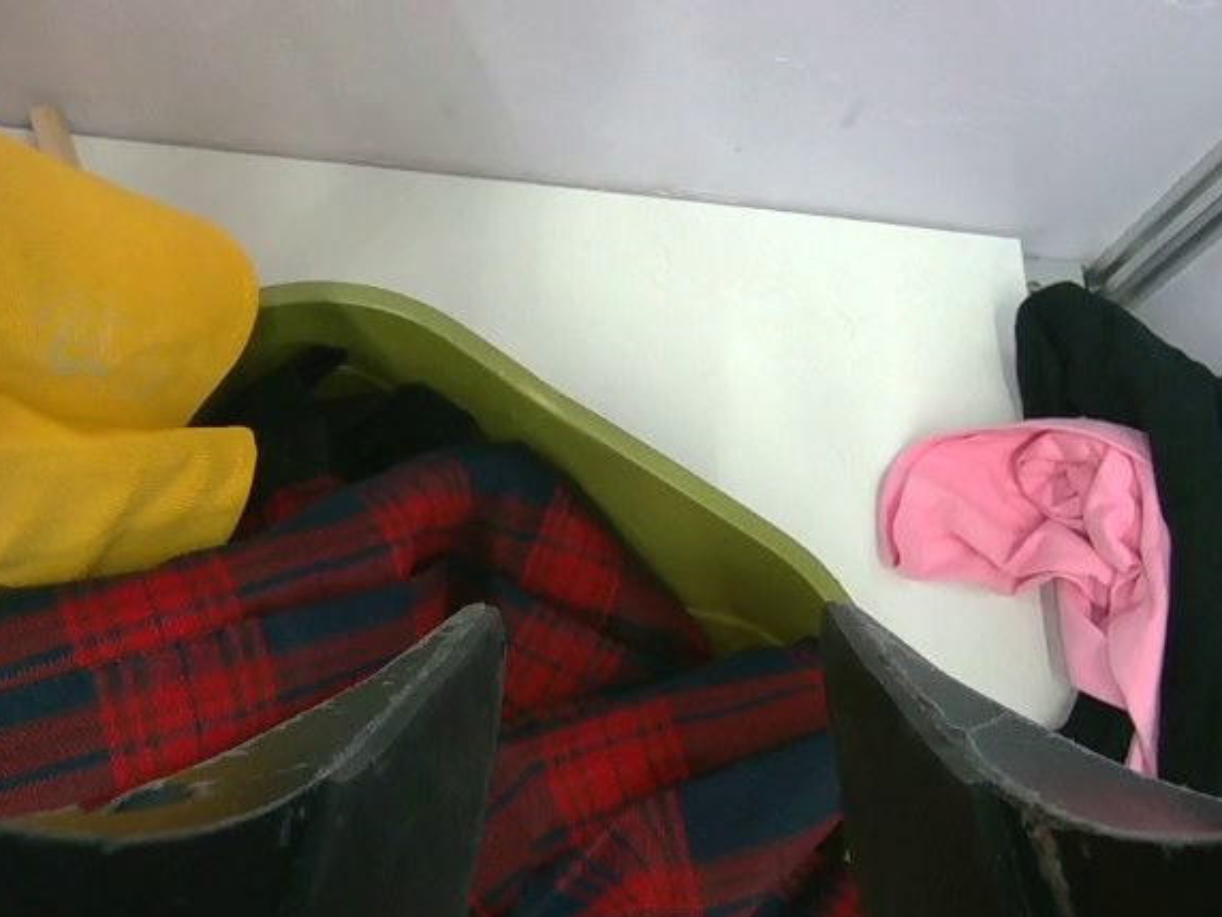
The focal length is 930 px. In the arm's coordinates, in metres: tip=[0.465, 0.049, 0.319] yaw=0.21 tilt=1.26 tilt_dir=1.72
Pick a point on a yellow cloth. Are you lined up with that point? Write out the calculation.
Yellow cloth: pixel (9, 311)
Spot straight below the gripper: (591, 727)
Offset right in the image ≈ -0.130 m
Offset up in the image ≈ 0.071 m
Image right, in the arm's axes = (cos(yaw), sin(yaw)) = (cos(0.21), sin(0.21)) = (0.978, 0.208)
Image up, in the arm's axes = (-sin(yaw), cos(yaw)) = (-0.208, 0.978)
Move = offset right * image right + offset up * image up = -0.130 * (0.978, 0.208) + 0.071 * (-0.208, 0.978) = (-0.142, 0.042) m
Target = tip + move = (0.465, 0.049) + (-0.142, 0.042) = (0.323, 0.091) m
Distance to move = sqrt((-0.142)^2 + 0.042^2) = 0.148 m
Lined up (within 0.02 m)? 0.148 >= 0.02, so no
